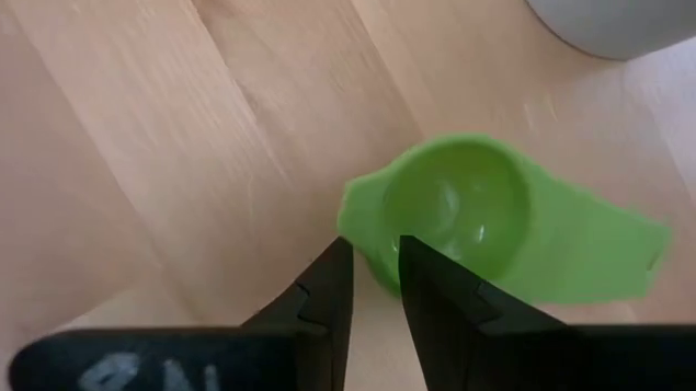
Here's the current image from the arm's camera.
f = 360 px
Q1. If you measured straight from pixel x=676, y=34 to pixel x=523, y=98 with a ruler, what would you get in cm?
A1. 5.0

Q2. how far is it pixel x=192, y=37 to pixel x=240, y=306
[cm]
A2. 8.6

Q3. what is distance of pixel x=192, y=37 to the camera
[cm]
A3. 11.1

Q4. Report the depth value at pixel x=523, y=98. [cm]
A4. 13.3

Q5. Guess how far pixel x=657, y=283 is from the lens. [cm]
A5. 14.4

